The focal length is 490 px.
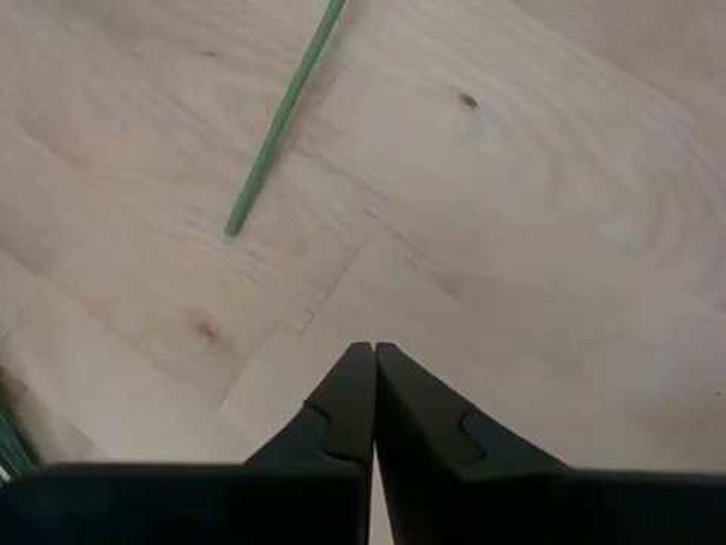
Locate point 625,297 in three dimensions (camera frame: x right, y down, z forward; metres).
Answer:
(0.088, 0.008, 0.170)

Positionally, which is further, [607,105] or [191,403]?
[191,403]

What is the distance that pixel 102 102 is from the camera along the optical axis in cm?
19.0

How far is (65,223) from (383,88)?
0.461ft

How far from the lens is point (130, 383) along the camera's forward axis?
197mm

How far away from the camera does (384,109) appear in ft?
0.58

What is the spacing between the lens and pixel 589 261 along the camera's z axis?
0.17 metres

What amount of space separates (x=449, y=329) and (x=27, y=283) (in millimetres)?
178

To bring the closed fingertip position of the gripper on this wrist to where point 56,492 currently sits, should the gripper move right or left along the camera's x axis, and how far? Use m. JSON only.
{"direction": "left", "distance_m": 0.025}

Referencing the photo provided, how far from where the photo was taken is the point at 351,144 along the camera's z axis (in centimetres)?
17.9

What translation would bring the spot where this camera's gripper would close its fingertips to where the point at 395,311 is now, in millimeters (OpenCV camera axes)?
(9, -5, 71)

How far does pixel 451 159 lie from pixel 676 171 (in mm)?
72

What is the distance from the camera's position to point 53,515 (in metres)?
0.03

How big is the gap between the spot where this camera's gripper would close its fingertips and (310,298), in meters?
0.08

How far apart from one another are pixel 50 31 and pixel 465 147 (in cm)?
17.4

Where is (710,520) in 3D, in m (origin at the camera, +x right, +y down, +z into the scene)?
(0.025, 0.018, 0.037)

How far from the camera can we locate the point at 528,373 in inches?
6.93

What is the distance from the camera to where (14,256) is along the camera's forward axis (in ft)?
0.66

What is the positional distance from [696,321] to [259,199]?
6.17 inches

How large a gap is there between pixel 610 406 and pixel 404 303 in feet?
0.26

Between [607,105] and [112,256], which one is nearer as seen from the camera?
[607,105]

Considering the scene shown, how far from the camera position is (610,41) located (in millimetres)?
165

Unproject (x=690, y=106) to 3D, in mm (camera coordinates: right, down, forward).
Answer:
(105, -53, 163)

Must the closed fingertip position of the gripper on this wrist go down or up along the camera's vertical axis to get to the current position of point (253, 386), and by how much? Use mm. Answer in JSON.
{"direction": "down", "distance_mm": 26}

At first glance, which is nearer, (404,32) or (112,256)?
(404,32)
